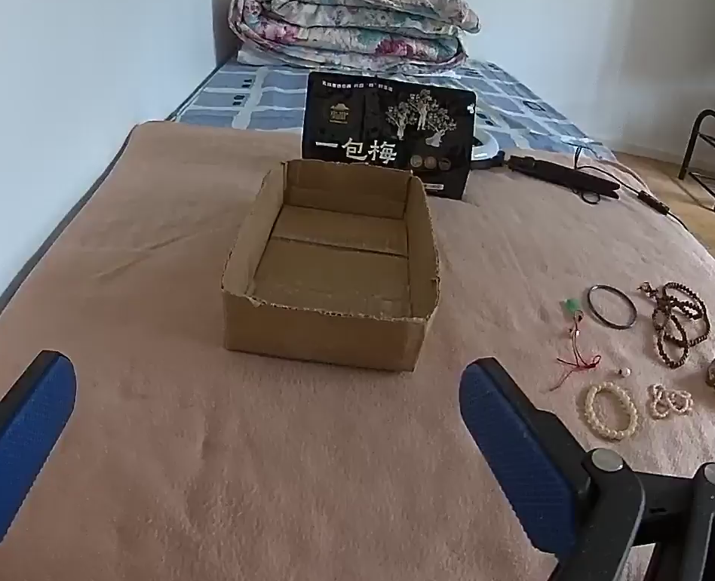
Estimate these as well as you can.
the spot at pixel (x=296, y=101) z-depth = 0.98 meters.
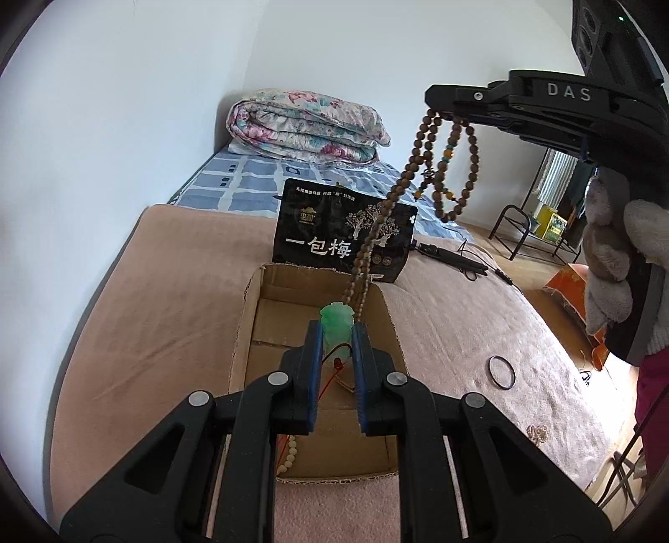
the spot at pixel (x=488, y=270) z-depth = 0.66 meters.
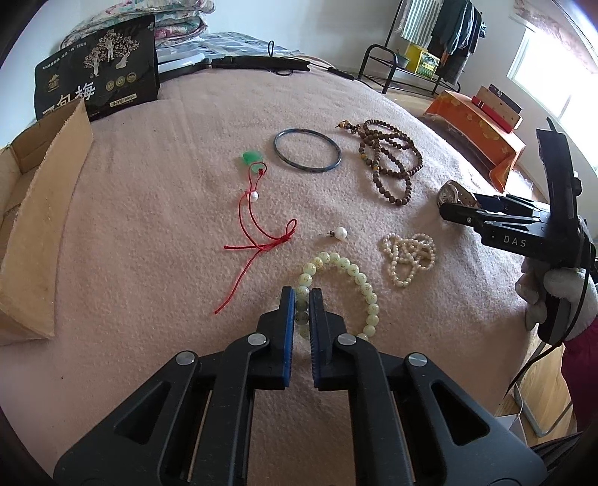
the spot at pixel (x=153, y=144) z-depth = 0.19 meters.
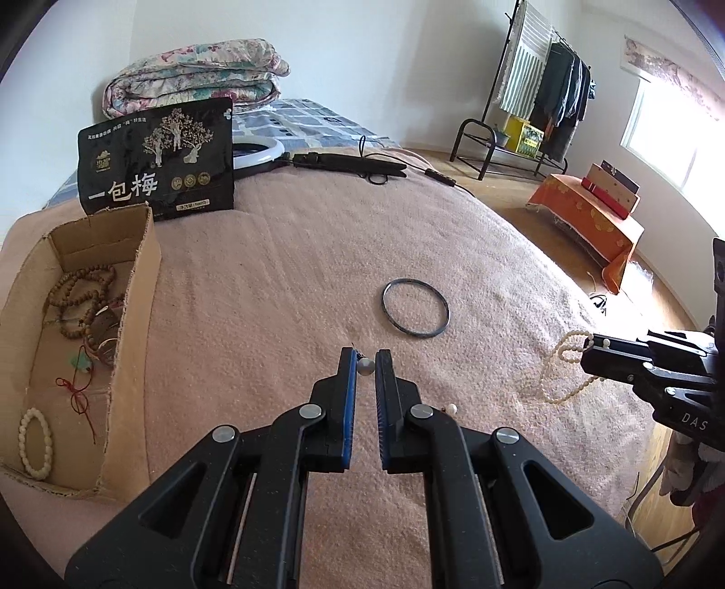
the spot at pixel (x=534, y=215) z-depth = 1.50 meters.
